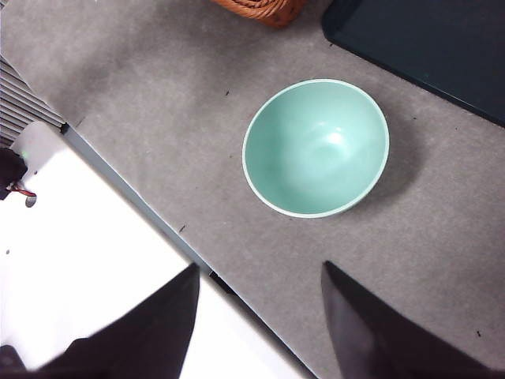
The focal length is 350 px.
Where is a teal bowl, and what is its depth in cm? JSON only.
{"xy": [316, 141], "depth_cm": 33.9}
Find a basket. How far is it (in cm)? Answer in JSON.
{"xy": [276, 13], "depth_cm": 36.4}
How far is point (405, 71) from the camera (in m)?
0.33
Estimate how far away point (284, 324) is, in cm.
30.9
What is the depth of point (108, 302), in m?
0.38
